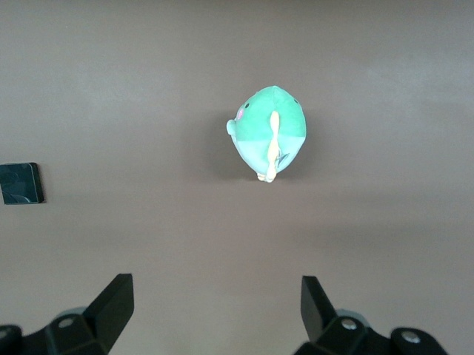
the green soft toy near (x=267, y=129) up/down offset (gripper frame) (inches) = up 3.9
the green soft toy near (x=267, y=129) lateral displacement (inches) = right 2.0
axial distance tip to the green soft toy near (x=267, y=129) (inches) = 9.2
